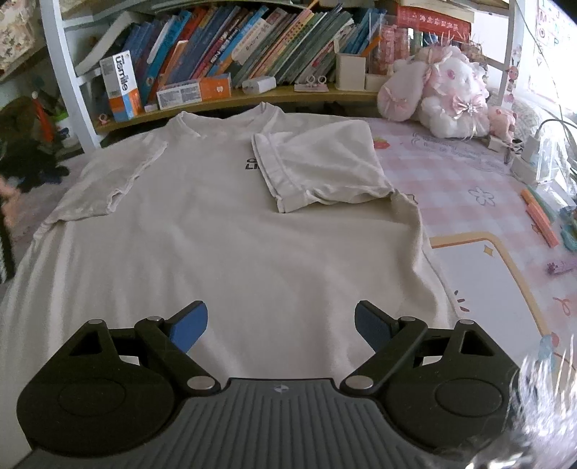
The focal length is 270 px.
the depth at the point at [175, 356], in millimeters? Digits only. 66
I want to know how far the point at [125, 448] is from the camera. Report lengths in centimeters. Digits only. 3.2
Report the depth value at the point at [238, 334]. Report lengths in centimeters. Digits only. 17.8
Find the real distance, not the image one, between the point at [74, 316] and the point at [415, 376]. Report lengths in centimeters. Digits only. 26.1
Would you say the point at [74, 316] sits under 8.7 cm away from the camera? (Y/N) N
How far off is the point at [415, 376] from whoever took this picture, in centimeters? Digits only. 5.4
